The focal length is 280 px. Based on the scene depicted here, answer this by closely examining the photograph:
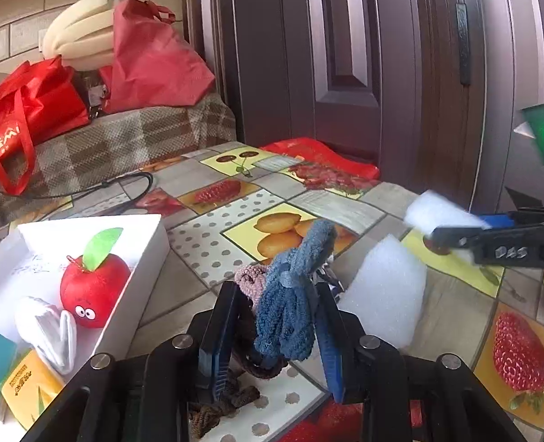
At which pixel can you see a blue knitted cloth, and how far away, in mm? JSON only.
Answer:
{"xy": [291, 290], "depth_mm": 89}

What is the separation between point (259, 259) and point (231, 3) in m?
0.731

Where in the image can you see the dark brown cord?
(223,403)

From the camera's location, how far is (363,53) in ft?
1.838

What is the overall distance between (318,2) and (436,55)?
0.438 metres

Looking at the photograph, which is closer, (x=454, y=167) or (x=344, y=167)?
(x=454, y=167)

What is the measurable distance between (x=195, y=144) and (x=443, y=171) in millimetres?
562

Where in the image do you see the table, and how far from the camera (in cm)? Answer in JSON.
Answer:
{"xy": [232, 209], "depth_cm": 35.1}

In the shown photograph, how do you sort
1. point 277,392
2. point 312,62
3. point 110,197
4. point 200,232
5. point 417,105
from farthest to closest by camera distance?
1. point 312,62
2. point 417,105
3. point 110,197
4. point 200,232
5. point 277,392

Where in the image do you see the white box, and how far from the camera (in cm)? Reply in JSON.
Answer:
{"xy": [151, 245], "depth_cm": 23.0}

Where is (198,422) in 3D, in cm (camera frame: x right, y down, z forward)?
(-3.7, 10.0, 10.8)

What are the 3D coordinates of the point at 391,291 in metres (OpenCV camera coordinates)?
(0.082, 0.048, 0.173)

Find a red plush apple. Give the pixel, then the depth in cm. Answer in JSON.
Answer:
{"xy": [95, 286], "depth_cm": 17.0}

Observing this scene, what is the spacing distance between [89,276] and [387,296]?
215 millimetres

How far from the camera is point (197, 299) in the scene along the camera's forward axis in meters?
0.220

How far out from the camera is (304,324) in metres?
0.087

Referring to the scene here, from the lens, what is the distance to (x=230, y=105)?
0.766 m

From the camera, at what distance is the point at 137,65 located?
53.0cm

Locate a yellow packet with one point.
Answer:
(30, 385)

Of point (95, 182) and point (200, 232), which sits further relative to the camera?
point (95, 182)

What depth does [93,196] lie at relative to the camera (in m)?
0.446

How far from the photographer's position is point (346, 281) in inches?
8.90

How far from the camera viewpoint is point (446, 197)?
42.4 centimetres
